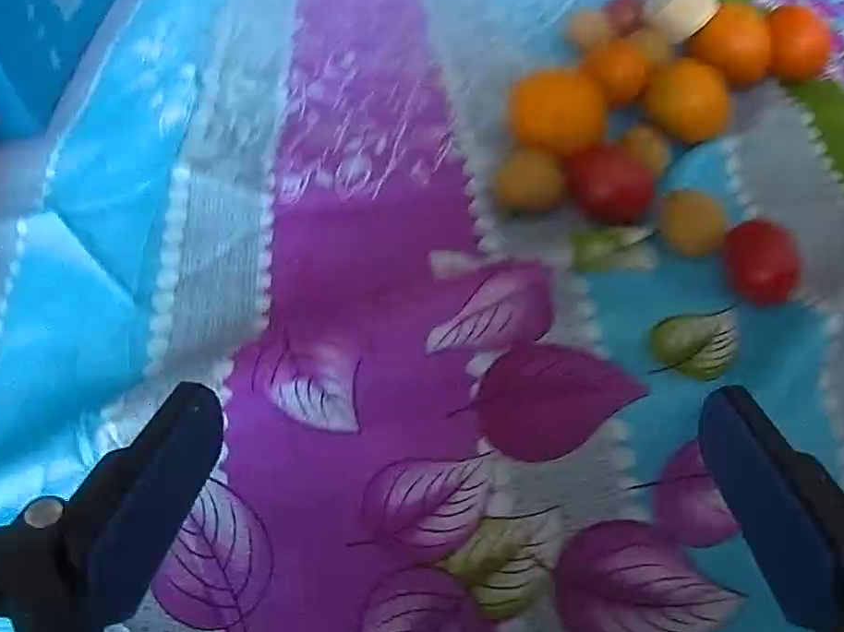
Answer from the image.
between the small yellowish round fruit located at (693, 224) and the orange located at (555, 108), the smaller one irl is the small yellowish round fruit.
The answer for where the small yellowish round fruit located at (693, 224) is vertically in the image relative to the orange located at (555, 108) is down.
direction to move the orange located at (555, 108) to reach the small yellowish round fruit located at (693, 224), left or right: right
